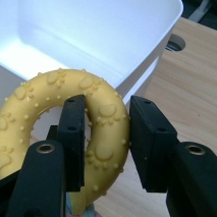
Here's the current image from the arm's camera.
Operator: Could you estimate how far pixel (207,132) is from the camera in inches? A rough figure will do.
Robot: Its depth is about 13 inches.
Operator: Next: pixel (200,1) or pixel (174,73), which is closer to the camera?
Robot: Closer: pixel (174,73)
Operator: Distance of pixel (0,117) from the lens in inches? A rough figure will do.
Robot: Its depth is about 4 inches.
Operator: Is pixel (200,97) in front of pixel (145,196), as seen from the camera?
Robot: no
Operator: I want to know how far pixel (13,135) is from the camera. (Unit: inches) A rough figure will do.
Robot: The depth is 4 inches.
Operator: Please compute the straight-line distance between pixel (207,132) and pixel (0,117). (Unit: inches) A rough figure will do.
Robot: Approximately 11 inches.
